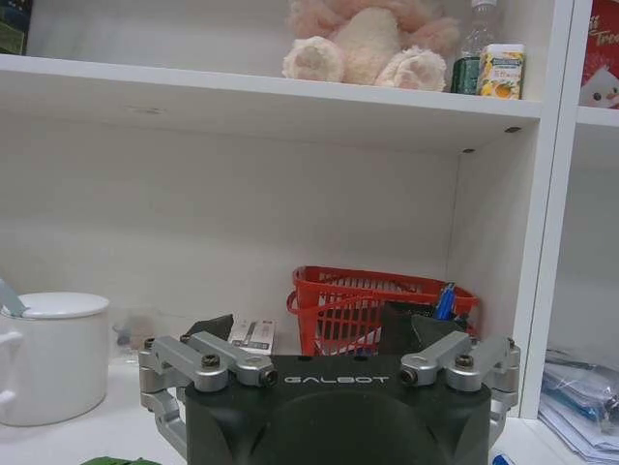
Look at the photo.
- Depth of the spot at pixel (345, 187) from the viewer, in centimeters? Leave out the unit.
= 64.5
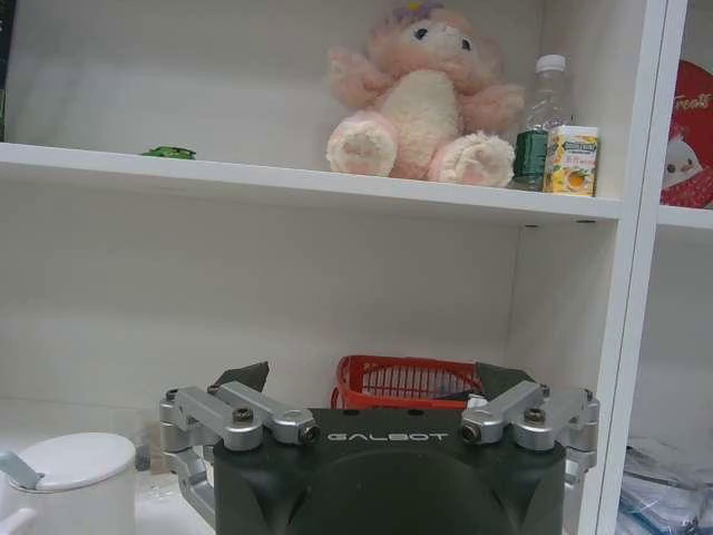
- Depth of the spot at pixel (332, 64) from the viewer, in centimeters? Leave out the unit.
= 52.5
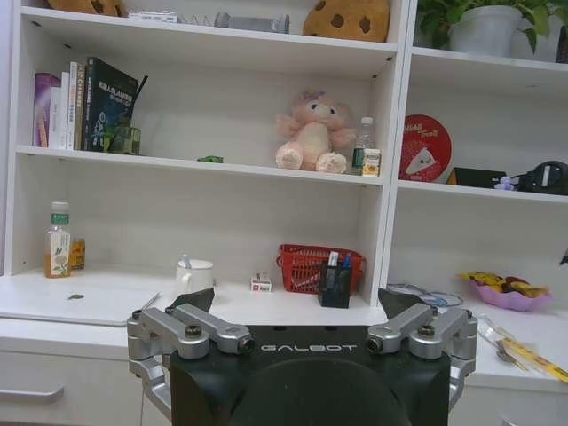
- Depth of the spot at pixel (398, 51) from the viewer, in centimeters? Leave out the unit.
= 88.1
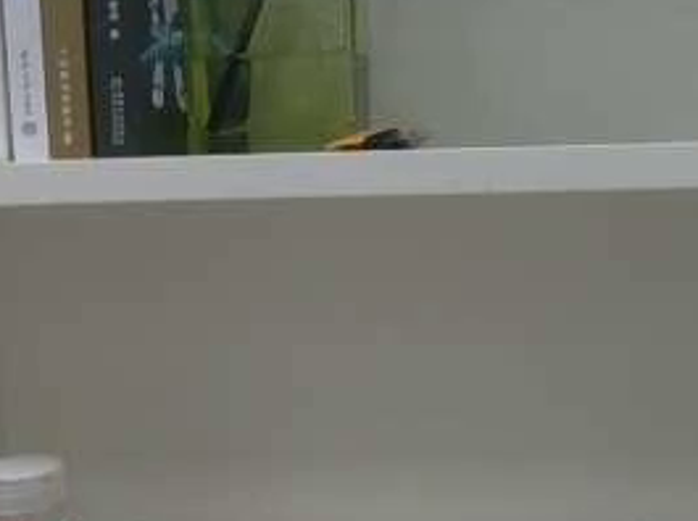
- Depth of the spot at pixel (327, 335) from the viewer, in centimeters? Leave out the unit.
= 66.4
